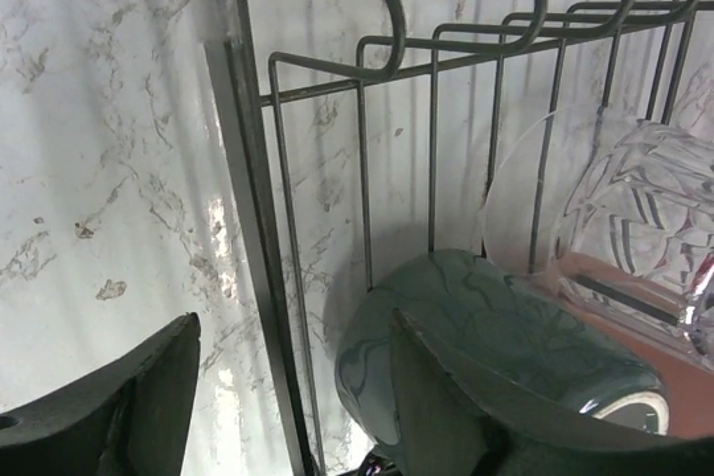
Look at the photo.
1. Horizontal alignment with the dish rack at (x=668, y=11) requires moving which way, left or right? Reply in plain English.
Compared with the jaws, the dish rack is off to the right.
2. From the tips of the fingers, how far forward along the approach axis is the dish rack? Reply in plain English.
In the pointing direction, the distance still to close between the jaws and the dish rack is 16.5 cm.
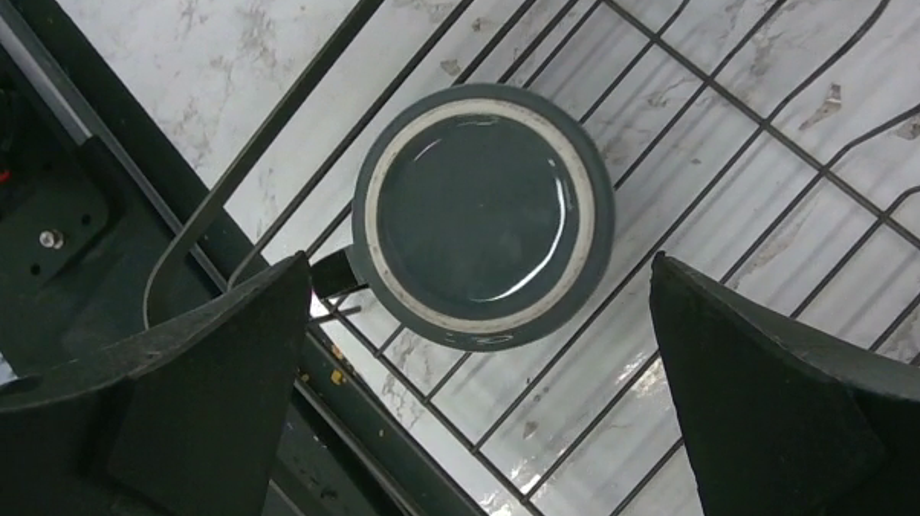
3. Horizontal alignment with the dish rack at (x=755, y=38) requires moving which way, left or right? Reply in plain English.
Compared with the jaws, the dish rack is off to the right.
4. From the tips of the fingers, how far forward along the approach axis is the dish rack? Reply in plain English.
In the pointing direction, the distance still to close between the jaws and the dish rack is 15.4 cm.
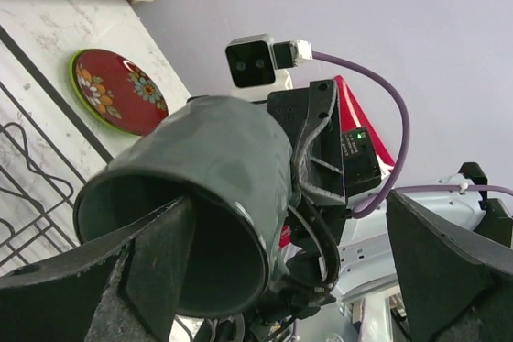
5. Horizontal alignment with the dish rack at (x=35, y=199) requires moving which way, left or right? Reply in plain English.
Compared with the jaws, the dish rack is off to the left.
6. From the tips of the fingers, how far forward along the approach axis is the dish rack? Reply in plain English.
In the pointing direction, the distance still to close between the jaws and the dish rack is 12.6 cm.
